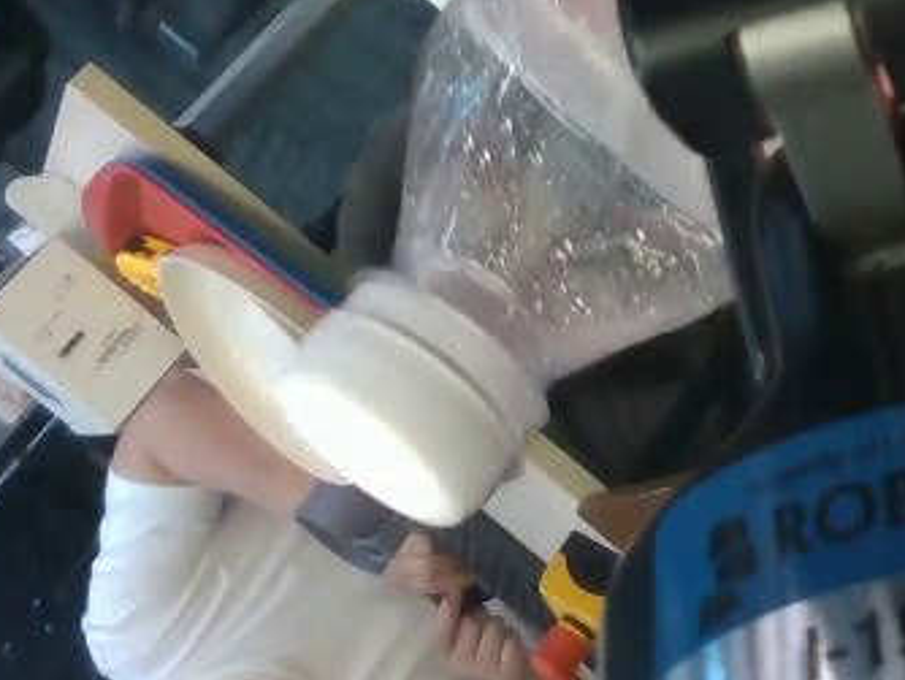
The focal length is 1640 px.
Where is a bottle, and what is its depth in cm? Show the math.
Location: (556, 228)
Opposite edges: (413, 105), (694, 318)
Size in the image = √((694 − 413)² + (318 − 105)²) = 353 px
Physical size ≈ 5.2 cm
Distance from the camera = focal length × physical size ÷ size in the image = 1640 × 5.2 ÷ 353 = 24.2 cm
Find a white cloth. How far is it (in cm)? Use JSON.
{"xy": [212, 594], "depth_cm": 175.8}
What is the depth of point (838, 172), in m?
0.131
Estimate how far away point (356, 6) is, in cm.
159.3
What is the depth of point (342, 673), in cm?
178.2
